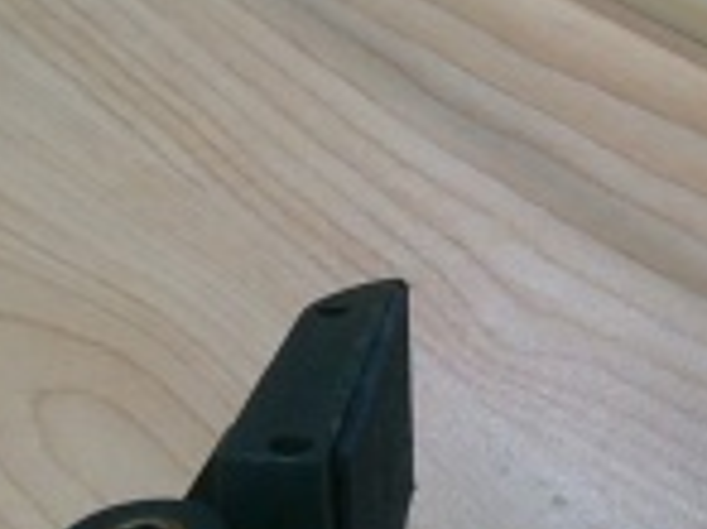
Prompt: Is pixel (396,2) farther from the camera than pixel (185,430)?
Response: Yes.

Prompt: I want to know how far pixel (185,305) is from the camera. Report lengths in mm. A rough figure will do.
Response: Around 177 mm.

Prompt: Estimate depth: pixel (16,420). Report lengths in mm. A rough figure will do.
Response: Around 166 mm.

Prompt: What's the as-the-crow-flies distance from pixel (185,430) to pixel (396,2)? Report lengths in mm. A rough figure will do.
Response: Around 109 mm.

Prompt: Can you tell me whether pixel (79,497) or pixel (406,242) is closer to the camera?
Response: Pixel (79,497).

